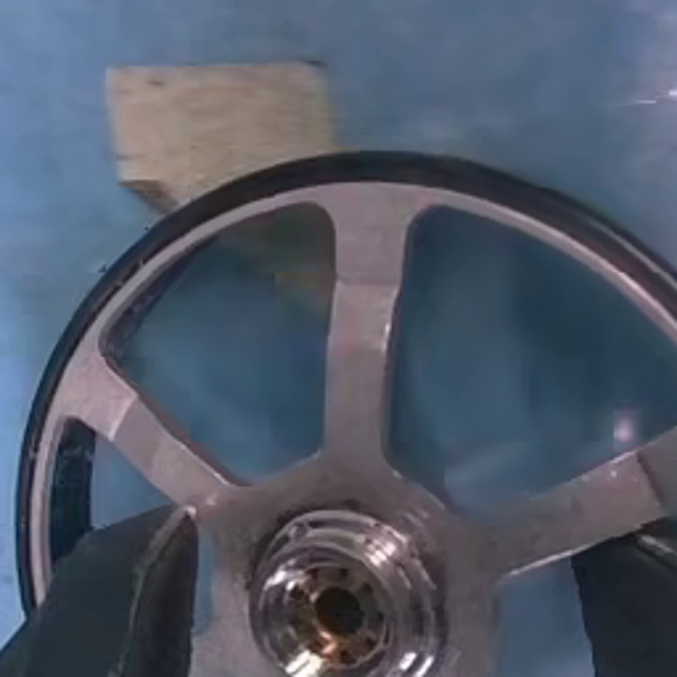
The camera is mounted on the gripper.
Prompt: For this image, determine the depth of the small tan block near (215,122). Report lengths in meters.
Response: 0.113 m.

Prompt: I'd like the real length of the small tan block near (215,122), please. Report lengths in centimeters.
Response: 2.5 cm.

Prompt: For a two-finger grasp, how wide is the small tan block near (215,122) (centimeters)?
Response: 1.2 cm.

